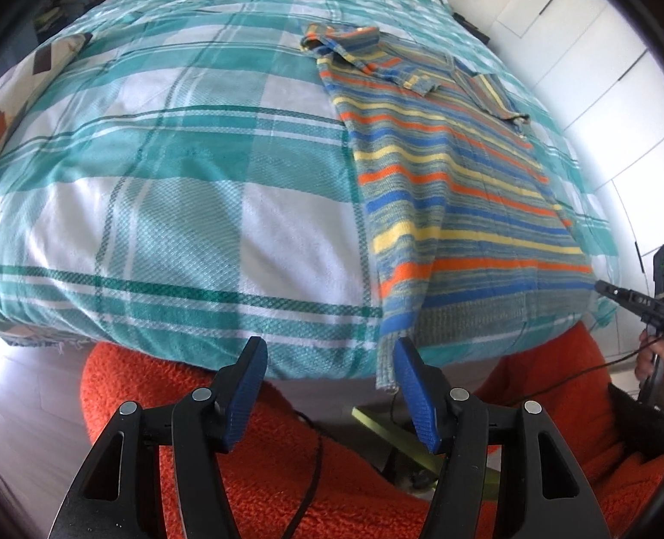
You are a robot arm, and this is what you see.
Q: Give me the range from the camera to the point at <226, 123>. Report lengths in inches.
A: ~7.5 inches.
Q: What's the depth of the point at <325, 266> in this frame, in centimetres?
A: ~16.8 centimetres.
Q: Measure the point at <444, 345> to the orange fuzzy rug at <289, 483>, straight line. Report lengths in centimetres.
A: ~14.1 centimetres.
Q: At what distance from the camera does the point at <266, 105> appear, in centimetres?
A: ~20.8 centimetres.
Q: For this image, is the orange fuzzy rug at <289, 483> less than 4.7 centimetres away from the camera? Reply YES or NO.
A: NO.
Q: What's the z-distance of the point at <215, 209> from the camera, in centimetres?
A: ~15.9 centimetres.
